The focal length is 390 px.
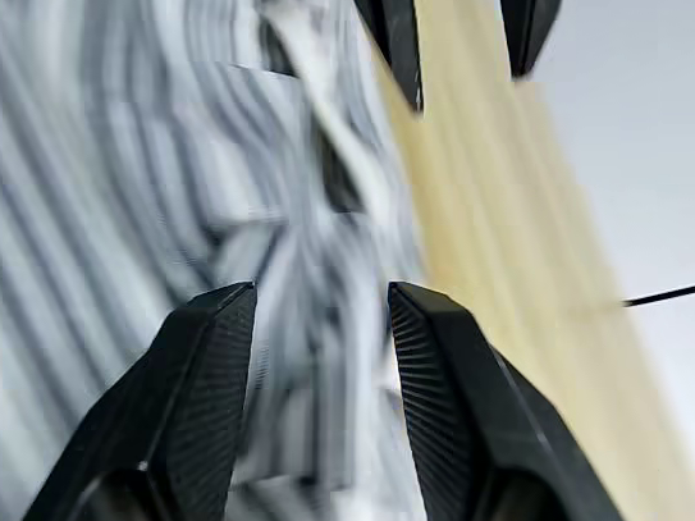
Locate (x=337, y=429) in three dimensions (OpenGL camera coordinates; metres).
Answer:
(-0.003, -0.052, -0.119)

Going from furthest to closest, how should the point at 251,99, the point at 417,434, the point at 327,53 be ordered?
the point at 327,53 > the point at 251,99 > the point at 417,434

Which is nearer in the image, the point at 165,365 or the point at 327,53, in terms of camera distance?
the point at 165,365

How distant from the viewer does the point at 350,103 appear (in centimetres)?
25.5

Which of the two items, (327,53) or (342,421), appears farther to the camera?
(327,53)

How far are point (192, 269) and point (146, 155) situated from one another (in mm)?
41

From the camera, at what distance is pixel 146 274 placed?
0.368 feet

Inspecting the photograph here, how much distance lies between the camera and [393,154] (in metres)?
0.279

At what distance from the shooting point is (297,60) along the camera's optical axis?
22.1cm

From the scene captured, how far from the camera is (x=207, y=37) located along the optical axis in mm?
172

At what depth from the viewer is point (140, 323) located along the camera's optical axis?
105mm

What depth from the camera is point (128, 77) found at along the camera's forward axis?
0.440 feet

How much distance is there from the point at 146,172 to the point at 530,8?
0.128 meters

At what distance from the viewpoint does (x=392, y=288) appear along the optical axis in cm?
10.0

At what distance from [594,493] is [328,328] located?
10.2 centimetres

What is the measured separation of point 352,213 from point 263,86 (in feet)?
0.248

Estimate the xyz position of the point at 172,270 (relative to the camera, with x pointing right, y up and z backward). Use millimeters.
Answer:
(-55, -3, -119)

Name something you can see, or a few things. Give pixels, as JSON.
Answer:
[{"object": "striped cloth", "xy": [86, 196]}]
